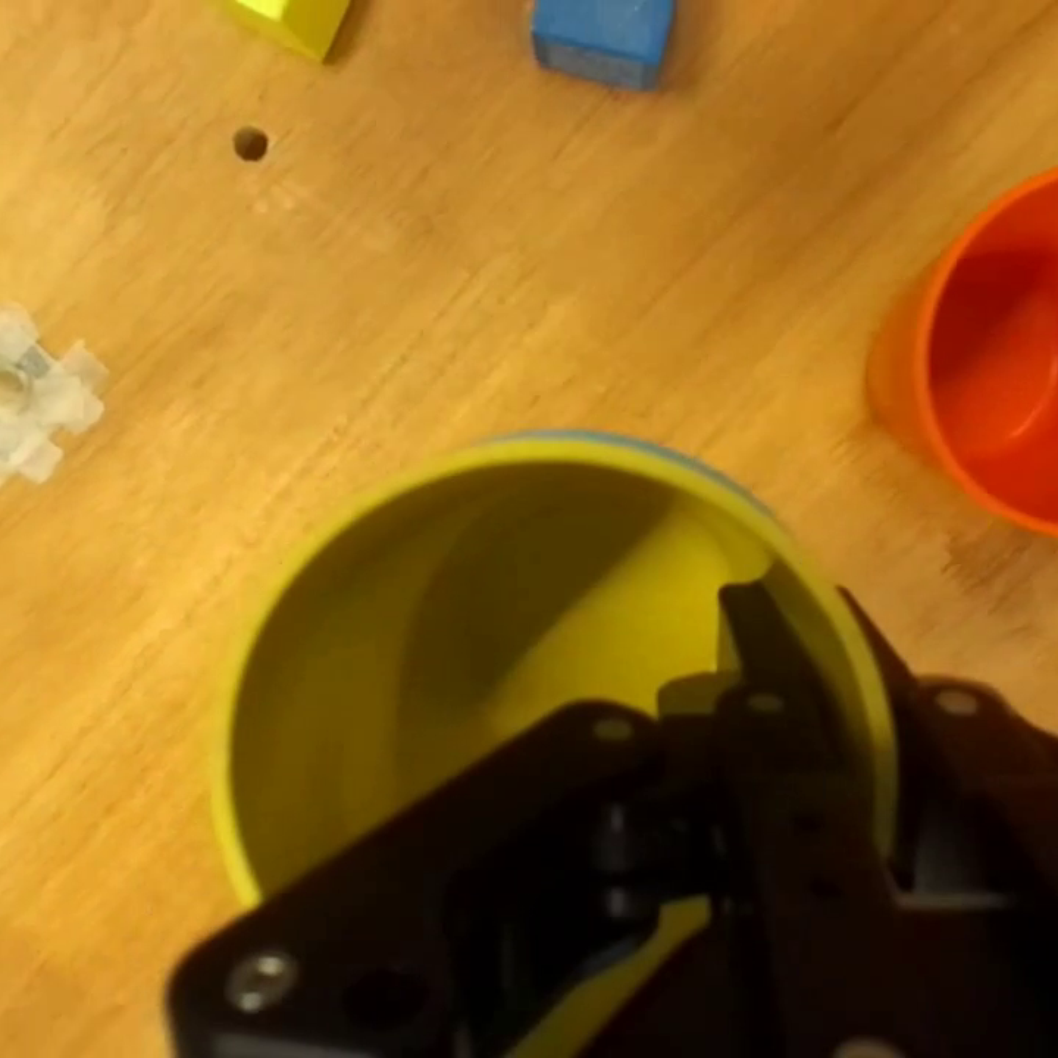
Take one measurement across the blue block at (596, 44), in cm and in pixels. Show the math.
Physical size ≈ 3.4 cm
Opposite edges: (534, 44), (666, 44)
Size in the image = 666 − 534 = 132 px
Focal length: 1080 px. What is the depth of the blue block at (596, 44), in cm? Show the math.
Depth = focal length × physical size ÷ size in the image = 1080 × 3.4 ÷ 132 = 27.8 cm
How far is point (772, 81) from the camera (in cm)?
29.9
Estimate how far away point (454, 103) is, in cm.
30.1
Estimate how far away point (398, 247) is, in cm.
30.6
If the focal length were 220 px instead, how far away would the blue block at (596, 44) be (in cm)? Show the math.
Depth = focal length × physical size ÷ size in the image = 220 × 3.4 ÷ 132 = 5.7 cm
